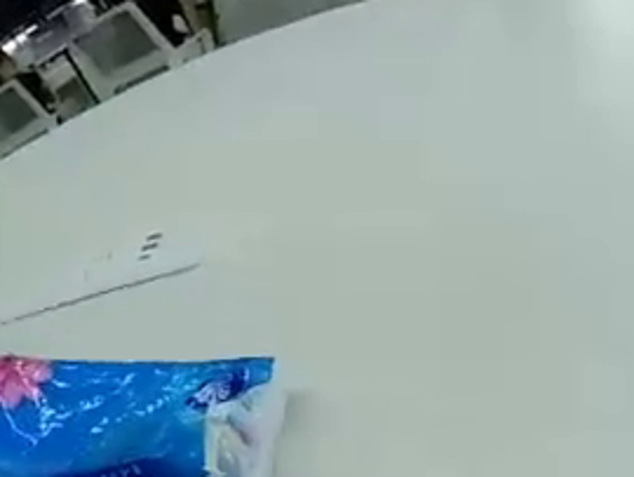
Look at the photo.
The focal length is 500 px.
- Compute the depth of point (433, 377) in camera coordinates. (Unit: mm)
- 154 mm.
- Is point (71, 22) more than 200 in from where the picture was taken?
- No.
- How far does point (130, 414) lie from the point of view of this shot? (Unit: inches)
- 5.6 in.
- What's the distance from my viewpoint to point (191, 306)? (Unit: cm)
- 22.7 cm.
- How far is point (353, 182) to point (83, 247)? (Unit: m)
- 0.201 m.
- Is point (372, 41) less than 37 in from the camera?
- Yes.
